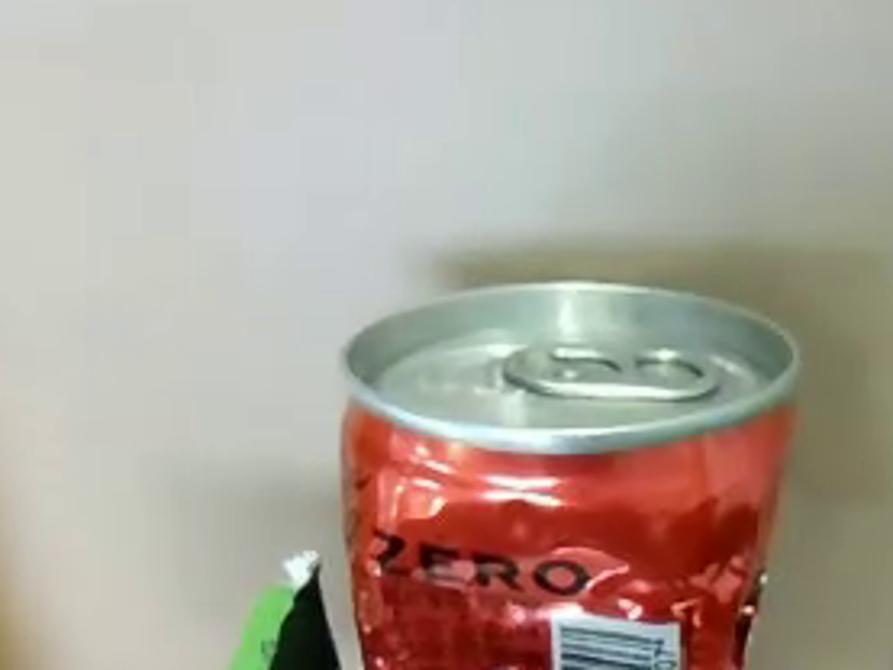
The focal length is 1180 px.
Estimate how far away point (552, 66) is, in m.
0.15
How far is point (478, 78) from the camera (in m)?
0.15
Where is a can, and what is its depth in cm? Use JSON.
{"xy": [562, 446], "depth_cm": 11.4}
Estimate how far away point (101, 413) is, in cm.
16.7
